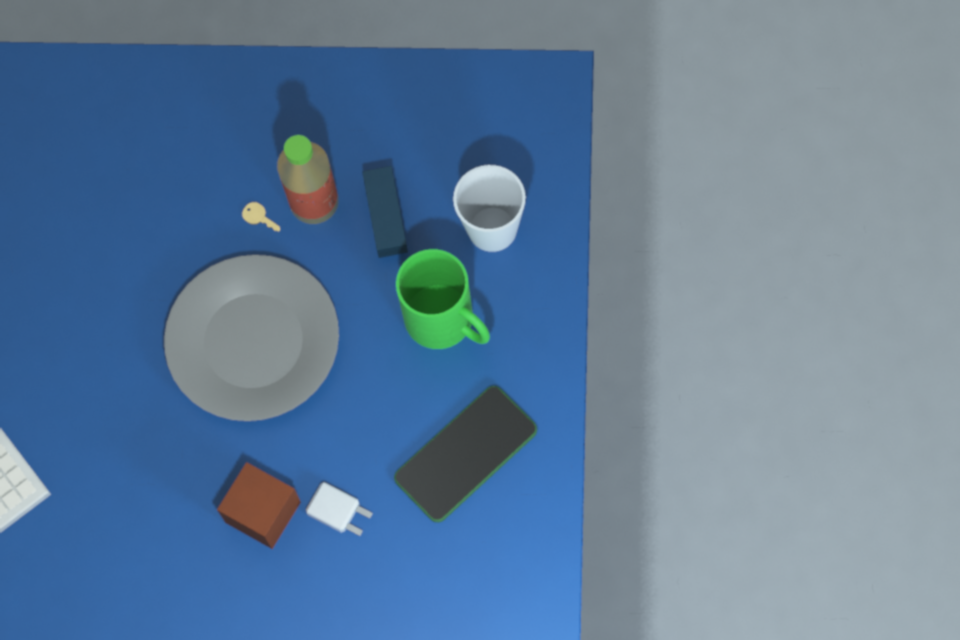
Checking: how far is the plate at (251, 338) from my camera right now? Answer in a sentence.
Along the camera's viewing axis, the plate at (251, 338) is 7.9 ft out.
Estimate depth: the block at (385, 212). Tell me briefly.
The block at (385, 212) is at a depth of 7.9 ft.
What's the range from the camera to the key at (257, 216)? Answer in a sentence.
The distance from the camera to the key at (257, 216) comes out to 8.0 ft.
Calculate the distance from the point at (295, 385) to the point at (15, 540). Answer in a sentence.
The real-world distance between the point at (295, 385) and the point at (15, 540) is approximately 1.1 ft.
